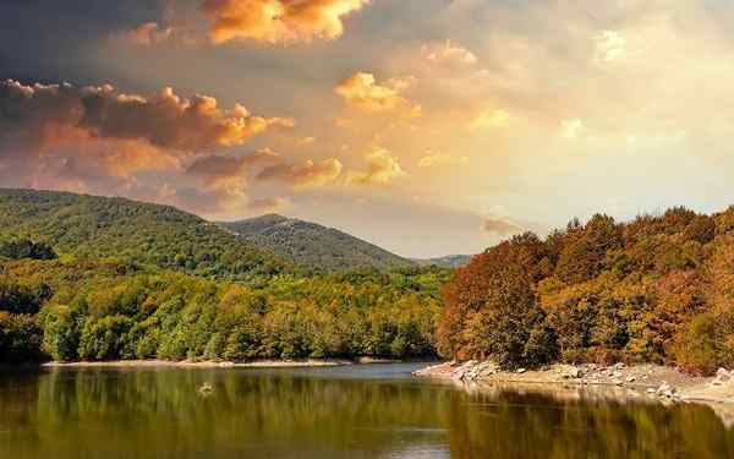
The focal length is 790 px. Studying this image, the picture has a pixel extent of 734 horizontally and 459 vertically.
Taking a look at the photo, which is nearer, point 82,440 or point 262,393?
point 82,440

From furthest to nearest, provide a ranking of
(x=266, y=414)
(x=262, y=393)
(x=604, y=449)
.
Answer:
(x=262, y=393) > (x=266, y=414) > (x=604, y=449)

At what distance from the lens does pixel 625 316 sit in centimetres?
7838

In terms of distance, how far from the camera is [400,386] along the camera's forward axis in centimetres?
7812

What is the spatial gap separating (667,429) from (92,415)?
3897 centimetres

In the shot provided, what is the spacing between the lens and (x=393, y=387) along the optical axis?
76.9 m

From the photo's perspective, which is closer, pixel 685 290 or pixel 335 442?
pixel 335 442

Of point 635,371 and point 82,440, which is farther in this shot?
point 635,371

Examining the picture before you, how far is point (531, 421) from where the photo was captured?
49719 mm

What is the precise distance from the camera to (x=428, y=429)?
157 ft

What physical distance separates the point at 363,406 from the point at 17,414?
25.3 m

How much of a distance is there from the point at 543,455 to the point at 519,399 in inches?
1028

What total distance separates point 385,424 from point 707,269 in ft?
134

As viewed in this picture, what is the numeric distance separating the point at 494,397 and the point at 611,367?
17810 mm

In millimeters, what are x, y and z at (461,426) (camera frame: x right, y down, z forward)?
(5800, 12049, 48188)

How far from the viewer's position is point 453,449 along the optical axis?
131 feet

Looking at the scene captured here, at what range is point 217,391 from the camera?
252ft

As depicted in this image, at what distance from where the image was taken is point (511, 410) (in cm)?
5591

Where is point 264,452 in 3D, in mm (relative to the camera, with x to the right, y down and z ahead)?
(-5195, 11324, 40062)

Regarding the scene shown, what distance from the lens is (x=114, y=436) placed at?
4612 centimetres

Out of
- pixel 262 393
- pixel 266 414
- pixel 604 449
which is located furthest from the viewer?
pixel 262 393

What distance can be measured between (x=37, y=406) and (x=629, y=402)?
46.1 metres

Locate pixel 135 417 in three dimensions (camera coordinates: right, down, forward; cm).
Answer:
(-1634, 1328, 5553)
